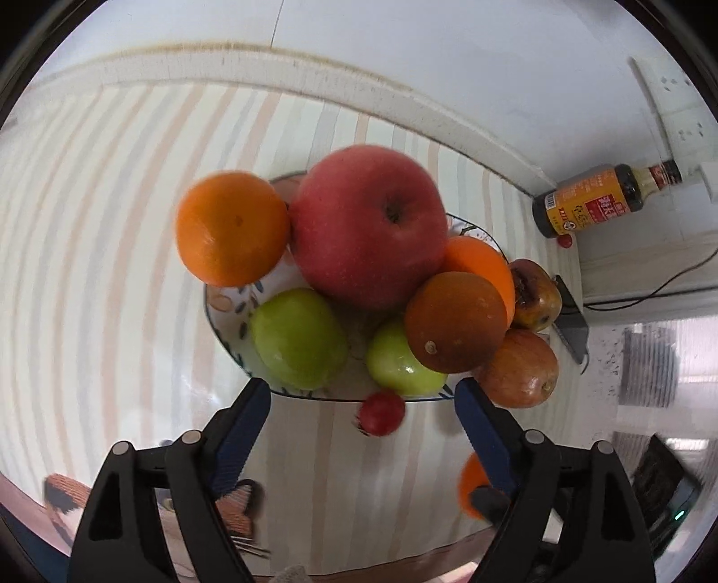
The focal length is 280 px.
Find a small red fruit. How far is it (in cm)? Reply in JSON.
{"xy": [381, 412], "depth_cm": 15.6}
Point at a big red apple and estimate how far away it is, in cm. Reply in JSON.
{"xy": [368, 224], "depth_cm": 12.5}
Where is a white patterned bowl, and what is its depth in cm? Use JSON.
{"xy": [229, 309], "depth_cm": 15.9}
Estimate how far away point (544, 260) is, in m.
0.327
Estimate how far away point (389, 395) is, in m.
0.164
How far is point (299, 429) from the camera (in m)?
0.187
